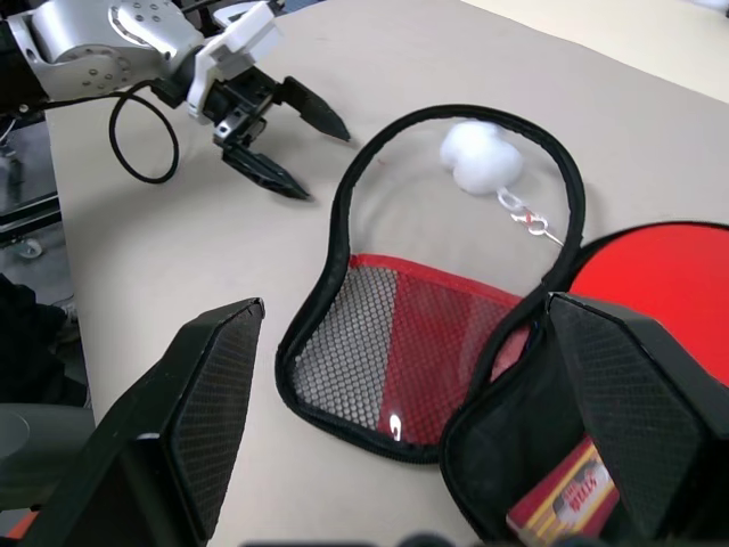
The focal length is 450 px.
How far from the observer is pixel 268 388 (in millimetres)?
269

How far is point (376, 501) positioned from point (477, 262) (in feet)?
0.56

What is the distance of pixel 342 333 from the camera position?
0.28 m

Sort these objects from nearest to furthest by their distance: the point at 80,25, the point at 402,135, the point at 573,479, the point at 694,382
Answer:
the point at 694,382 → the point at 573,479 → the point at 80,25 → the point at 402,135

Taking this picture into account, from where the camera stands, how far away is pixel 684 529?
0.209 feet

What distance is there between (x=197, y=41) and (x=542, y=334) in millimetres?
321

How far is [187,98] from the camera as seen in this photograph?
352 millimetres

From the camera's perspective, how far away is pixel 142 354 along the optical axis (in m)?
0.29

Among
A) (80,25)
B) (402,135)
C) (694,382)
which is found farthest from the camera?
(402,135)

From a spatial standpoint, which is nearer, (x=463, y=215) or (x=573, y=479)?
(x=573, y=479)

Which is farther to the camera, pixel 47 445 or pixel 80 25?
pixel 47 445

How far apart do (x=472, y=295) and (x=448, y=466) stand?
0.11 metres

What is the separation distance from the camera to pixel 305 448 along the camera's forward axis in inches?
9.56

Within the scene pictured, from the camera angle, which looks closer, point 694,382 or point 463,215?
point 694,382

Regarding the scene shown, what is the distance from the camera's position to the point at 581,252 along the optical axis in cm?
30.7

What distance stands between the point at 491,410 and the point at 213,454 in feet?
0.64

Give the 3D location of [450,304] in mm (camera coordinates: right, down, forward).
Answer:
(57, 19, 285)

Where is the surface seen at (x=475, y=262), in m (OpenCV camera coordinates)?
(0.081, -0.008, 0.316)

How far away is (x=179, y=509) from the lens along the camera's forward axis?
0.06 metres

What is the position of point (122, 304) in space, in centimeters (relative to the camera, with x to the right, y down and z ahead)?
(-17.2, 2.2, 32.4)

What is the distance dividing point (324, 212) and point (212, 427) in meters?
0.30

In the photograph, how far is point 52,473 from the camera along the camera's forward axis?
17.08 inches

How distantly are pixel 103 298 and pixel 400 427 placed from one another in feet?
0.78
